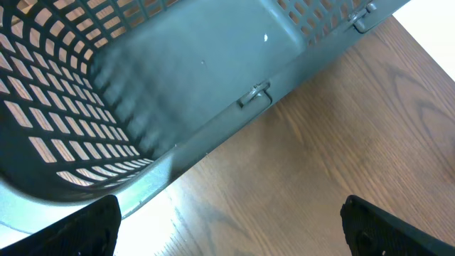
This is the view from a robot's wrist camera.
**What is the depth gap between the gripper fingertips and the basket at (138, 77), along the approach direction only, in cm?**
35.7 centimetres.

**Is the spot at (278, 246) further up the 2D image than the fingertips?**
No.

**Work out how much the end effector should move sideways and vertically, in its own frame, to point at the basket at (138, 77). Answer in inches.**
Left by 6.8 inches, down by 1.3 inches.

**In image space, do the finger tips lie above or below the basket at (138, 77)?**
Below.

